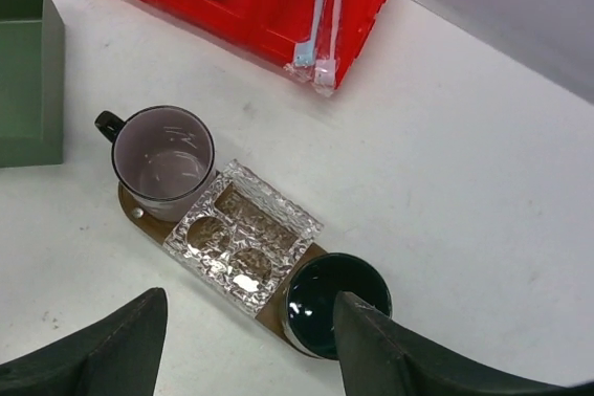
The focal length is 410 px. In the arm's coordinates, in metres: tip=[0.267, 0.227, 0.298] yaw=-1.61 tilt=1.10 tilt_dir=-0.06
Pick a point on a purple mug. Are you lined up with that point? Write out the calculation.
Purple mug: pixel (161, 146)
Spot straight below the gripper: (242, 329)
Error right in the image ≈ -0.084 m
Error up in the image ≈ 0.181 m
Image right, in the arm's axes = (cos(yaw), sin(yaw)) = (cos(-1.61), sin(-1.61)) = (-0.039, -0.999)
Image up, in the arm's axes = (-sin(yaw), cos(yaw)) = (0.999, -0.039)
Move = error right × image right + error up × image up = -0.084 × (-0.039, -0.999) + 0.181 × (0.999, -0.039) = (0.184, 0.077) m
Target = tip + move = (0.267, 0.227) + (0.184, 0.077) = (0.451, 0.304) m
Length of the move = √(0.184² + 0.077²) = 0.199 m
Lined up (within 0.02 m)? 0.199 ≥ 0.02, so no
